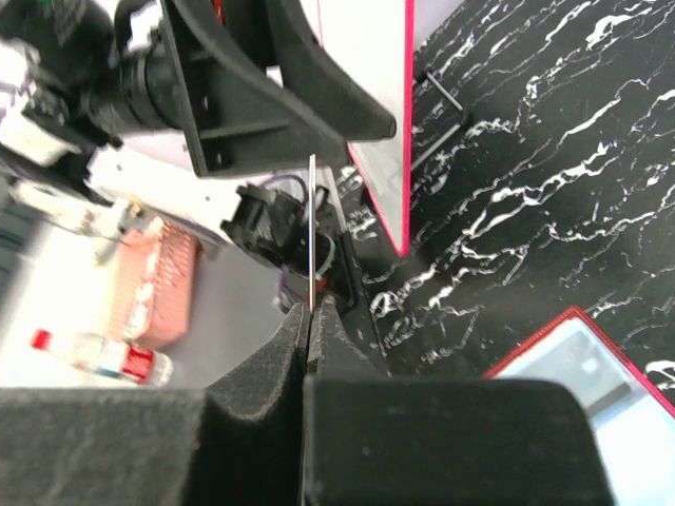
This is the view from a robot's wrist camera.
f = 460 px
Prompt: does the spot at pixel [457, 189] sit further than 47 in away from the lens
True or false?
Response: False

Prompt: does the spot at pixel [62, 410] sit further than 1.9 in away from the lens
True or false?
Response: False

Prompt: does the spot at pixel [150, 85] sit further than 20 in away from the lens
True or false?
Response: False

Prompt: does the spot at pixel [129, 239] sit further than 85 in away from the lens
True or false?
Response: False

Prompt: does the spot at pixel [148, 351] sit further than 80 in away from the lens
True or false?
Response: False

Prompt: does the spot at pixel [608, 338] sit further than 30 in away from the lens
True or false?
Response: False

